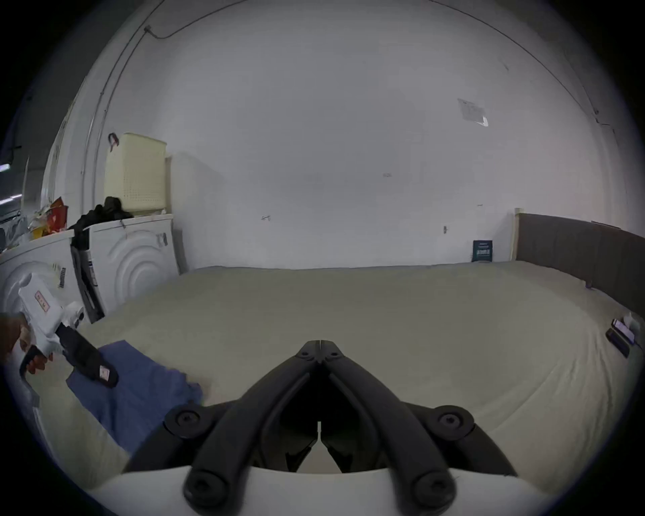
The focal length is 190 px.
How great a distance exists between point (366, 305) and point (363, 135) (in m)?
0.828

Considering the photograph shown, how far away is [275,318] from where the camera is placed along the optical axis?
0.467 metres

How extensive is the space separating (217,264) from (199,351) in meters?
0.829

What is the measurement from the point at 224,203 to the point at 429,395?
3.778 ft

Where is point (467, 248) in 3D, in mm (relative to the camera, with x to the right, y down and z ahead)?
(866, -62, 925)

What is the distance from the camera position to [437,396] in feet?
0.640

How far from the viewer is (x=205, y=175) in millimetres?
921

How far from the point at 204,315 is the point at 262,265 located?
56.8 centimetres

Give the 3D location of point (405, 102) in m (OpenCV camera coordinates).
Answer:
(0.464, -0.867, 0.761)

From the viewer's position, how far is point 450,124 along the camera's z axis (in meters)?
0.767

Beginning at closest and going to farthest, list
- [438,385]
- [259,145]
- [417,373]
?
[438,385]
[417,373]
[259,145]

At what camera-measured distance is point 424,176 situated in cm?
85.9

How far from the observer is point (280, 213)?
0.952m

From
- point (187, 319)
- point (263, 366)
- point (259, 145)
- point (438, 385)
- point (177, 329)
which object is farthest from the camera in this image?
point (259, 145)

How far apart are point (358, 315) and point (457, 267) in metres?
0.706

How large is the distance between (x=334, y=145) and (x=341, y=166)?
118 mm

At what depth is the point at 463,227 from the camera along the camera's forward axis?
2.959 feet

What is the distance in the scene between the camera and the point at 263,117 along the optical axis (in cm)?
82.6

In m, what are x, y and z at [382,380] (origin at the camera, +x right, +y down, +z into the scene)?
(0.094, 0.192, 0.251)

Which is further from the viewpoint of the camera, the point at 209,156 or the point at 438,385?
the point at 209,156

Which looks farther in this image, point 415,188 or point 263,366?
point 415,188

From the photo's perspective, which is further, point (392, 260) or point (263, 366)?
point (392, 260)

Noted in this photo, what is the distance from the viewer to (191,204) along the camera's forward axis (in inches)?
38.10
